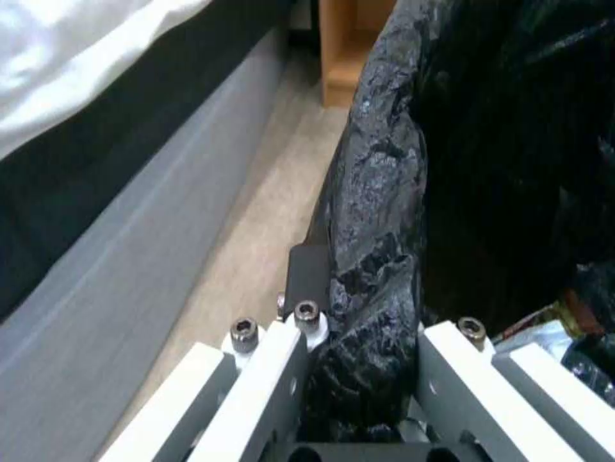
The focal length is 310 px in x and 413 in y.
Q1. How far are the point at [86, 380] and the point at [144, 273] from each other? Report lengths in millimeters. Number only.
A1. 119

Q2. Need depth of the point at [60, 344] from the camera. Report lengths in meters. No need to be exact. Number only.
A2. 0.35

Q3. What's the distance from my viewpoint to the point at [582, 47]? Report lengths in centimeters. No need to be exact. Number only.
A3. 15

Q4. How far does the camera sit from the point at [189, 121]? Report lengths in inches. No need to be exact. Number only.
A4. 21

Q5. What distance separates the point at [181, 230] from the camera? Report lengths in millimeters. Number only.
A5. 518

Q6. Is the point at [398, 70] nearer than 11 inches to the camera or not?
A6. Yep

